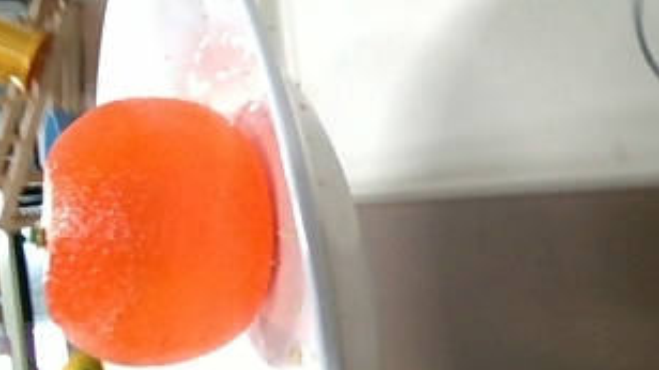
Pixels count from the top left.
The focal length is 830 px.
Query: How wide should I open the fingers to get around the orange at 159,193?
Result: 0.054 meters.
